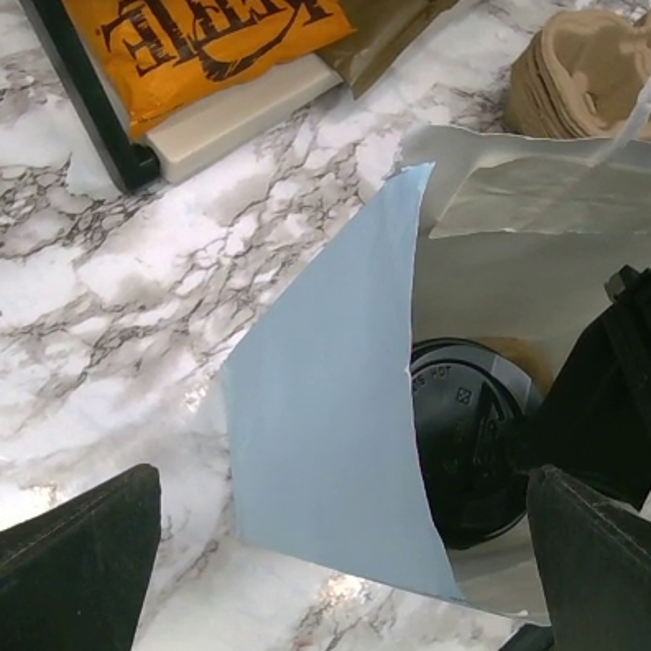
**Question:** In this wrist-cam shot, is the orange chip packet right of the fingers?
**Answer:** nope

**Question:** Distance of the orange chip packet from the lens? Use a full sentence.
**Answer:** The z-distance from the camera to the orange chip packet is 36.4 centimetres.

